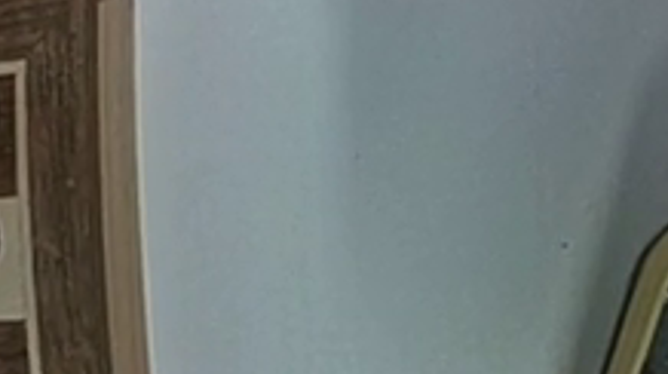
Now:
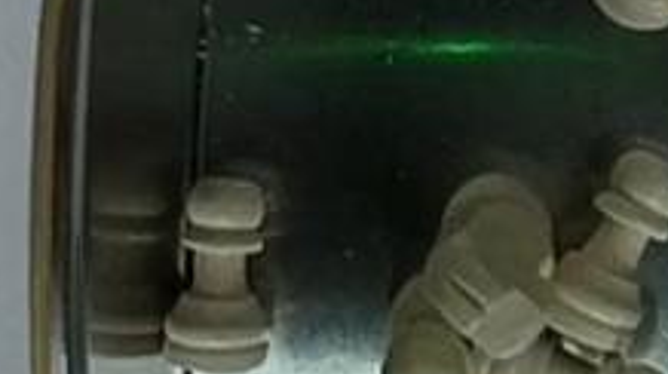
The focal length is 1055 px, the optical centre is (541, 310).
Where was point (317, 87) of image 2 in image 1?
out of view
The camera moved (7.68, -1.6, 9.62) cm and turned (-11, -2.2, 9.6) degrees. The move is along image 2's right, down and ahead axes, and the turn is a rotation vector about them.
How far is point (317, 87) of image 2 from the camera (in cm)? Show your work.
In image 1: out of view, so can't triangulate
Depth ≈ 15.1 cm
